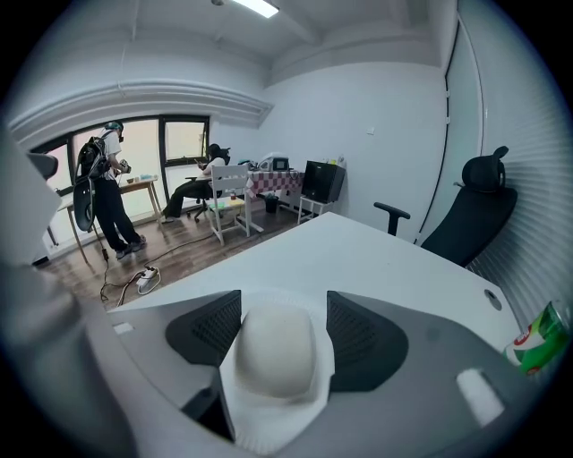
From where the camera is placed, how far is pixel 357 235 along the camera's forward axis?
305 mm

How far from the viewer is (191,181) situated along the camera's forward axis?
6.203 feet

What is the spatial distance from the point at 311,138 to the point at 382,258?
228.7 centimetres

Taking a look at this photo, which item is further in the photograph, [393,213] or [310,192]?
[310,192]

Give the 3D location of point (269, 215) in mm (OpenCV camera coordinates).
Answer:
(-269, -194, 2379)

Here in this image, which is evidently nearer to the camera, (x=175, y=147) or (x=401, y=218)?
(x=401, y=218)

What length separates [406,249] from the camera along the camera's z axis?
25.9cm

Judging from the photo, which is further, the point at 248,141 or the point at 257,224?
the point at 248,141

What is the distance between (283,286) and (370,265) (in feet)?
0.534

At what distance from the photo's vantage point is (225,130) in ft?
7.371

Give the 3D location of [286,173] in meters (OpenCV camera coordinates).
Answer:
(0.024, -0.665, 1.654)

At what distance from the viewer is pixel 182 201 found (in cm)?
185.4

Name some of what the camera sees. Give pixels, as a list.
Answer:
- green can (539,338)
- pale round bun (276,349)
- white paper plate (315,386)

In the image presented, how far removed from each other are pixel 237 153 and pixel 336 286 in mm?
3191

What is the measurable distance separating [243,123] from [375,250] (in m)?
3.316

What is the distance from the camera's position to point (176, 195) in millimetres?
1725

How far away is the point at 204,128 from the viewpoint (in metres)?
2.131

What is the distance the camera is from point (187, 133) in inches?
78.62
